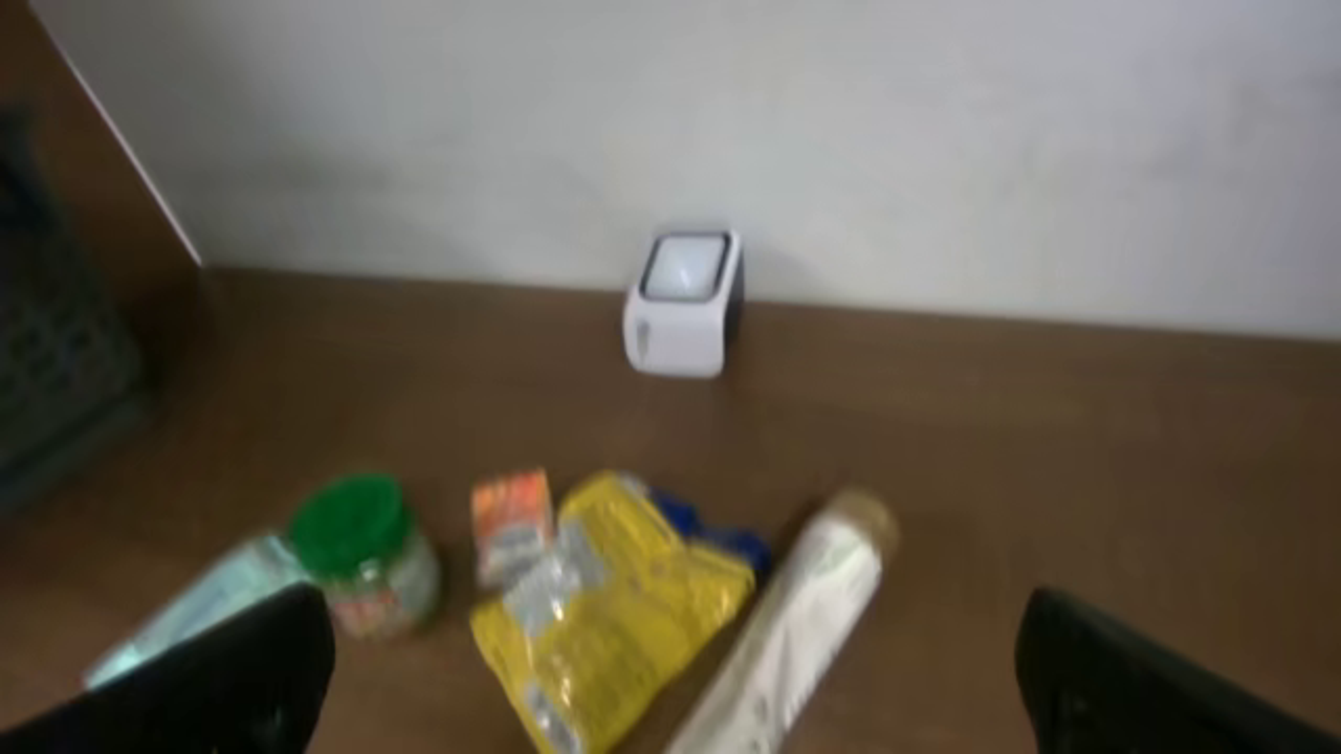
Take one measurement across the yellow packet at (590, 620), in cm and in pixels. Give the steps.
Actual size ≈ 13.7 cm
Edge pixels: (513, 705), (674, 531)
Size in the image = √((674 − 513)² + (705 − 531)²) = 237 px
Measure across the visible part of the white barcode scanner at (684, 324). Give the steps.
Actual size ≈ 13.3 cm
Edge pixels: (684, 233), (684, 375)
Size in the image = 375 − 233 = 142 px
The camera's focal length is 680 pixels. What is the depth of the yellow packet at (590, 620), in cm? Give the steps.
Depth = focal length × actual size ÷ size in the image = 680 × 13.7 ÷ 237 = 39.3 cm
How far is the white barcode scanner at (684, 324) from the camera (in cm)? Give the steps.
Depth = focal length × actual size ÷ size in the image = 680 × 13.3 ÷ 142 = 63.7 cm
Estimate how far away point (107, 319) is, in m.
0.630
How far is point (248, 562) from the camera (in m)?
0.440
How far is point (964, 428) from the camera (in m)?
0.495
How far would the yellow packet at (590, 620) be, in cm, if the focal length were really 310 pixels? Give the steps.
Depth = focal length × actual size ÷ size in the image = 310 × 13.7 ÷ 237 = 17.9 cm
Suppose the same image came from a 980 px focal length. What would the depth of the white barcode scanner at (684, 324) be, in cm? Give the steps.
Depth = focal length × actual size ÷ size in the image = 980 × 13.3 ÷ 142 = 91.8 cm
